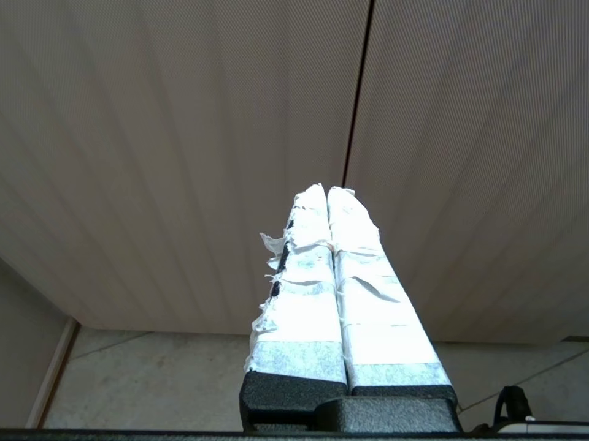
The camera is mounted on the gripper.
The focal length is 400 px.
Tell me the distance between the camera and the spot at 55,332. 70.1cm.
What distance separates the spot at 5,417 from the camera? 58.6cm.
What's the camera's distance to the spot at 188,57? 27.5cm.
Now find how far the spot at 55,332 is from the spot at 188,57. 63.2cm.
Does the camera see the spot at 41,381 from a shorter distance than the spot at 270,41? Nope.
